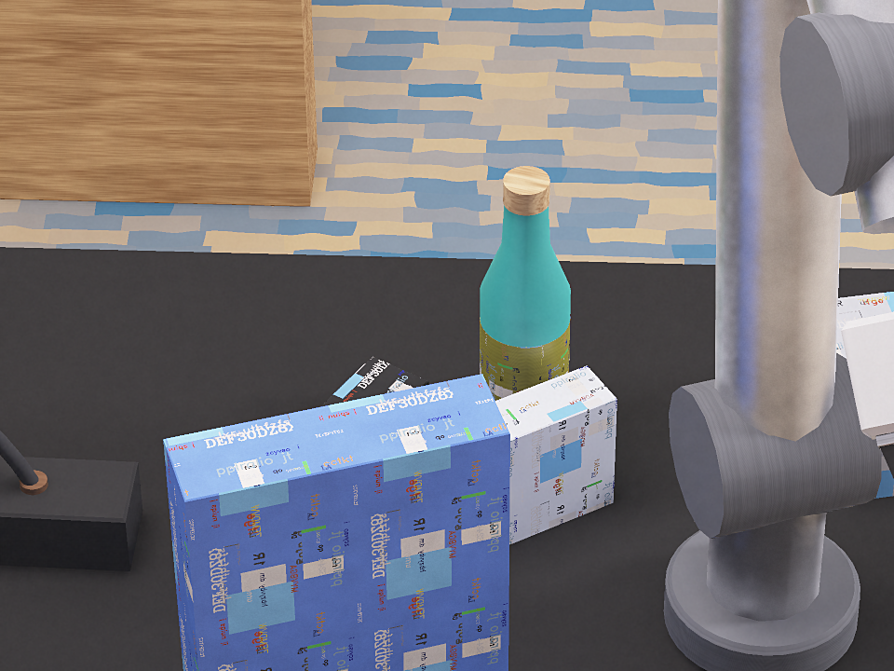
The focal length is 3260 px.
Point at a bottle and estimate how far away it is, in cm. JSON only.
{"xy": [524, 294], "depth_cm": 212.6}
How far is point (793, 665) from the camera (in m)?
2.061
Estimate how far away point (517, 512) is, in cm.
215.5
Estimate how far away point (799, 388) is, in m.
1.952
